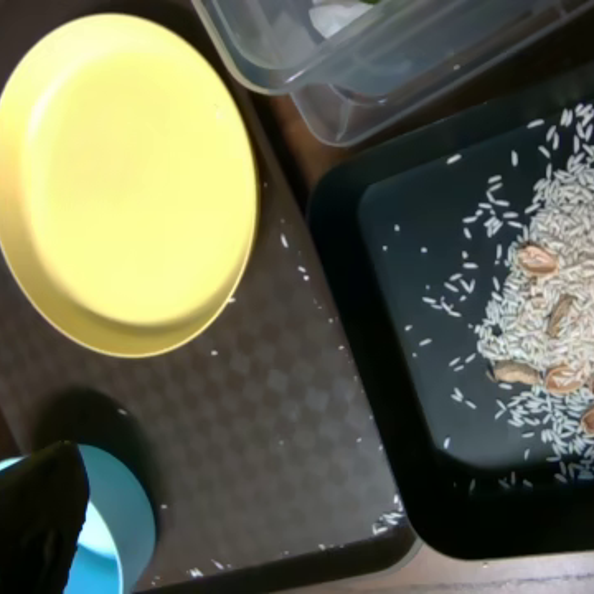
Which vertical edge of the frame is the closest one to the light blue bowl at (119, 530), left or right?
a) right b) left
b)
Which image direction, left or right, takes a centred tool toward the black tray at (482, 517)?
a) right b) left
a)
